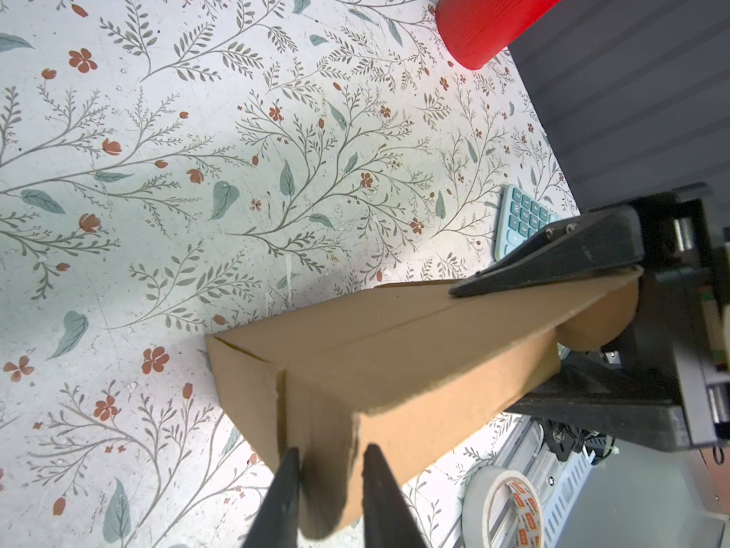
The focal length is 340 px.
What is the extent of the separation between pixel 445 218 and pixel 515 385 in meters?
0.28

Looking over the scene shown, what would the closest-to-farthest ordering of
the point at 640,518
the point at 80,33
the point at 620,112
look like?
the point at 80,33, the point at 640,518, the point at 620,112

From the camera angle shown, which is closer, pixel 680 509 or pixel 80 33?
pixel 80 33

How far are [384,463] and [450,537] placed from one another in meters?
0.32

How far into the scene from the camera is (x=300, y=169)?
0.31 meters

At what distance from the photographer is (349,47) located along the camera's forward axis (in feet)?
1.22

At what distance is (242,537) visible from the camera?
8.88 inches

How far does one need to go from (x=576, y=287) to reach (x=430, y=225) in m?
0.25

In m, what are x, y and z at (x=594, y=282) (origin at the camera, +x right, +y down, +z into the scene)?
(0.097, 0.003, 0.155)

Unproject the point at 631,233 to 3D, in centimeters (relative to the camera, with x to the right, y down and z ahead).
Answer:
(10.6, -1.5, 14.8)

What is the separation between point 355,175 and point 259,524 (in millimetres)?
312

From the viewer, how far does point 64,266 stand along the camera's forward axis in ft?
0.63

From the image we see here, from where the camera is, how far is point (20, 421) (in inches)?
6.65

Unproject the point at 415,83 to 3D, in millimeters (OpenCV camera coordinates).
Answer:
(61, -221, 427)

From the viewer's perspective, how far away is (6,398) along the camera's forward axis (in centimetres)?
16.7

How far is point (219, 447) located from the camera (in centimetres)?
22.6

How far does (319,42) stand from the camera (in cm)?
34.7

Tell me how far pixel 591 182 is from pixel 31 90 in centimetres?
78.1

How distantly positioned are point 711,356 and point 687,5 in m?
0.59

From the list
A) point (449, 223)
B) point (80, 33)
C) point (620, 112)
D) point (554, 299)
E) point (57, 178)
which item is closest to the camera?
point (554, 299)

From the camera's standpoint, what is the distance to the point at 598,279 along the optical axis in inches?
6.21

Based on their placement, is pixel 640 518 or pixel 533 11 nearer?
pixel 533 11

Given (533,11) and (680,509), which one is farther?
(680,509)
